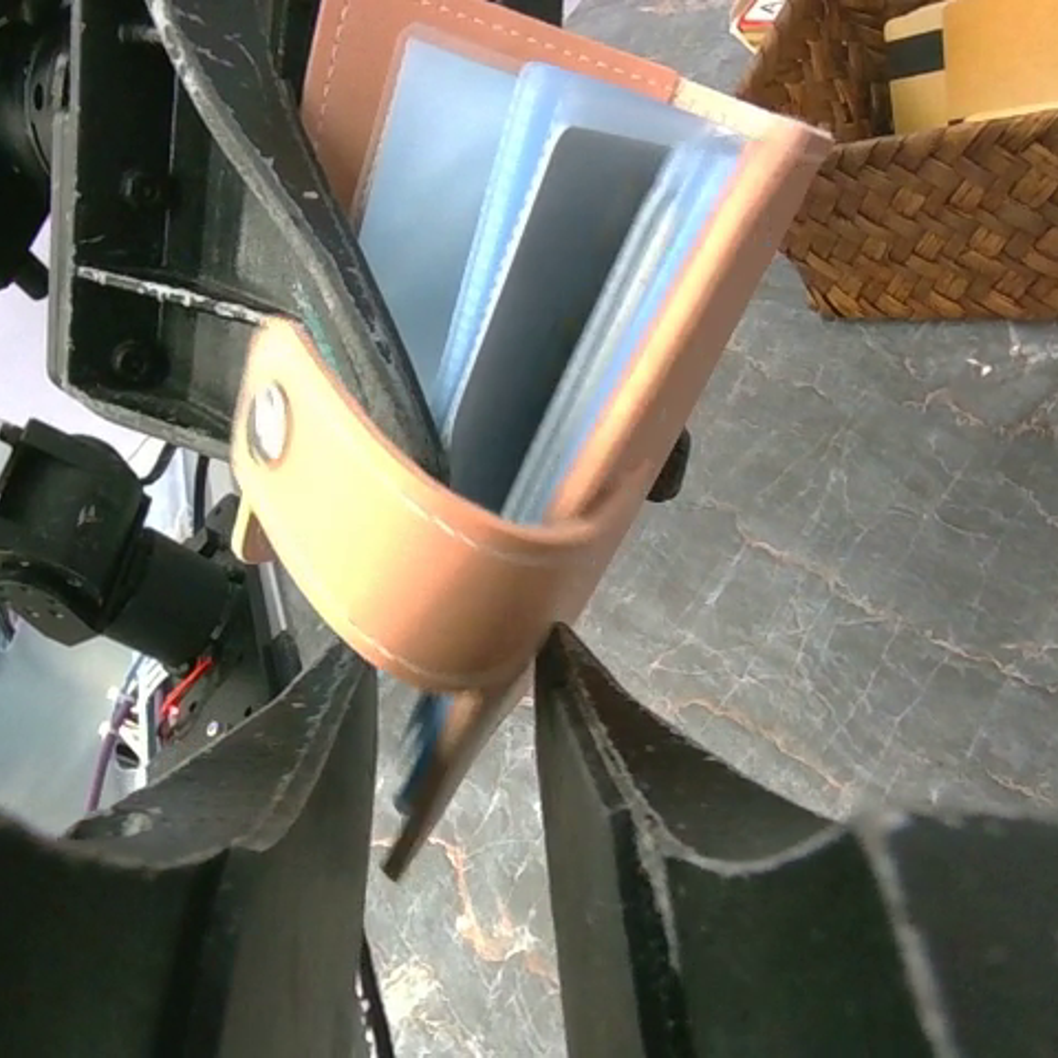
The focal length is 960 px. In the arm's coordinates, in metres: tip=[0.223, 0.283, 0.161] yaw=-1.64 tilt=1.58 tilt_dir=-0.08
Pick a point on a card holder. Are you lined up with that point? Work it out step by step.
Card holder: at (441, 574)
Spot straight below the gripper: (860, 894)
Gap right in the picture ≈ 0.029 m, ignoring height (the point only appears left of the landing spot because of the viewpoint)
Gap up in the picture ≈ -0.023 m, ignoring height (the point only appears above the landing spot because of the viewpoint)
Picture right, in the arm's axes = (cos(yaw), sin(yaw)) = (cos(-1.64), sin(-1.64)) = (-0.069, -0.998)
Picture up, in the arm's axes = (-sin(yaw), cos(yaw)) = (0.998, -0.069)
Move = gap right · picture right + gap up · picture up = 0.029 · (-0.069, -0.998) + (-0.023) · (0.998, -0.069) = (-0.025, -0.027) m
Target = tip + move = (0.223, 0.283) + (-0.025, -0.027) = (0.198, 0.256) m
Length of the move = √((-0.025)² + (-0.027)²) = 0.037 m
Lined up (within 0.02 m)? 0.037 ≥ 0.02, so no
